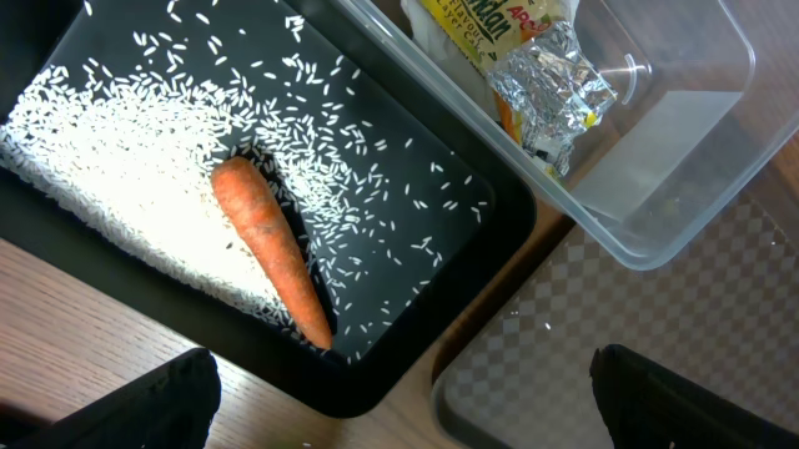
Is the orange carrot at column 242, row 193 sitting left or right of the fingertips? left
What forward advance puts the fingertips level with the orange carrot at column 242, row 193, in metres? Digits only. 0.133
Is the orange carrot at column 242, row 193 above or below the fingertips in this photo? above
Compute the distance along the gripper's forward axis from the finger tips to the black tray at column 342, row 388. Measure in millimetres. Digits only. 133
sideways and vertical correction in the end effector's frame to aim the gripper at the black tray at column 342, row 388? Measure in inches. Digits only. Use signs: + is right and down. (-1.6, 6.1)
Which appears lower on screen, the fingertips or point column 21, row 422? point column 21, row 422
